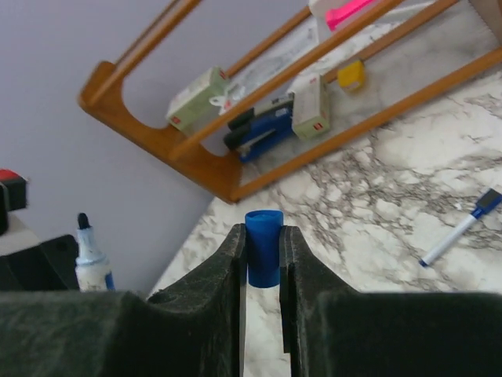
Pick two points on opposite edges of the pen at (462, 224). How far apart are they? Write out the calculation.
Physical size ≈ 10.8 cm
Edge pixels: (420, 264), (501, 189)
Size in pixels = sqrt((501 - 420)^2 + (264 - 189)^2) = 110 px
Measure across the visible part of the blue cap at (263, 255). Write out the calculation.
Physical size ≈ 3.2 cm
Edge pixels: (263, 210), (263, 287)
Size in pixels = 287 - 210 = 77 px
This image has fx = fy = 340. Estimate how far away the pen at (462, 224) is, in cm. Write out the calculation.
Distance from the camera = focal length * physical size / size in pixels = 340 * 10.8 / 110 = 33.4 cm
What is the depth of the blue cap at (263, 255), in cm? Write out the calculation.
Distance from the camera = focal length * physical size / size in pixels = 340 * 3.2 / 77 = 14.1 cm
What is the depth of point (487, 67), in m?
0.407
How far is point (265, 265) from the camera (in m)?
0.139
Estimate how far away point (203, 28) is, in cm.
65.5
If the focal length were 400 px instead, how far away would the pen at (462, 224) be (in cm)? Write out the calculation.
Distance from the camera = focal length * physical size / size in pixels = 400 * 10.8 / 110 = 39.3 cm
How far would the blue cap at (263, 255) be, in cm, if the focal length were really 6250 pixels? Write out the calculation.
Distance from the camera = focal length * physical size / size in pixels = 6250 * 3.2 / 77 = 259.7 cm
